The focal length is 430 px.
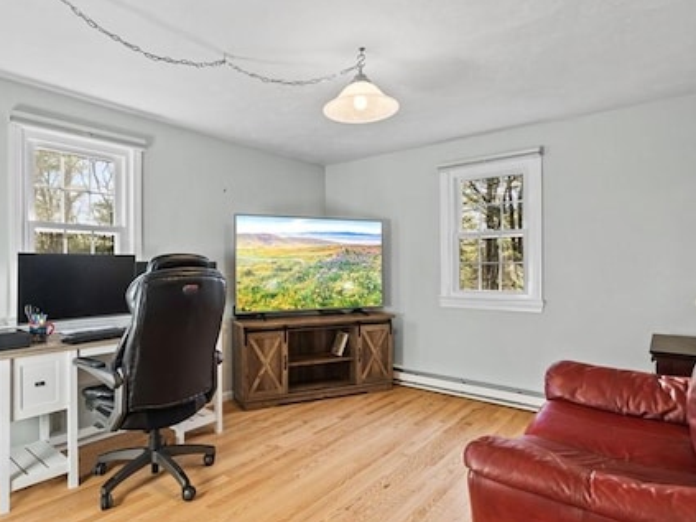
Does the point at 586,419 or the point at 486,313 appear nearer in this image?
the point at 586,419

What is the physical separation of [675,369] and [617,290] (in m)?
0.93

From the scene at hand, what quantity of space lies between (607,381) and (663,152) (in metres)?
2.08

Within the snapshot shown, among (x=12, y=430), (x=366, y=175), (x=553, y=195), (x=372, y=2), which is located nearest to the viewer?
(x=372, y=2)

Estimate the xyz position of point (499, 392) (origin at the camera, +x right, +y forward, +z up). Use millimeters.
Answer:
(1299, 3974, -1164)

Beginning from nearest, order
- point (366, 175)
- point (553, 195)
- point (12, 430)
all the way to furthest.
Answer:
1. point (12, 430)
2. point (553, 195)
3. point (366, 175)

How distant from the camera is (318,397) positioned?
12.8 feet

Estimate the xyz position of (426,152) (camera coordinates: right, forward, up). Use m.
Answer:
(0.76, 4.47, 1.09)

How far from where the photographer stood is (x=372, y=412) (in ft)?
11.9

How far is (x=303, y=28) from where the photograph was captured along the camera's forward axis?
2.14 m

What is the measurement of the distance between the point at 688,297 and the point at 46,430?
4.47 metres

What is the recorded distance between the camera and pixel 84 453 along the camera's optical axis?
2.67 m

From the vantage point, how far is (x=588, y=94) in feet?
10.7

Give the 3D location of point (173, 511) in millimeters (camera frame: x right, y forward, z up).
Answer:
(-882, 2068, -1255)

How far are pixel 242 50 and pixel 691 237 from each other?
3.31 metres

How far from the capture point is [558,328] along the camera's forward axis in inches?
151

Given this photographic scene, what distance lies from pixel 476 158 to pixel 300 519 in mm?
3312

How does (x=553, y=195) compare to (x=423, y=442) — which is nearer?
(x=423, y=442)

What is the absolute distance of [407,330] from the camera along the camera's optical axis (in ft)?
15.1

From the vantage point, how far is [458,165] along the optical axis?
423 centimetres

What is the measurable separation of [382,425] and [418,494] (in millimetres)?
998

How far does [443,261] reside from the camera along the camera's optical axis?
437cm

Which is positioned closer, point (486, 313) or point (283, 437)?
point (283, 437)
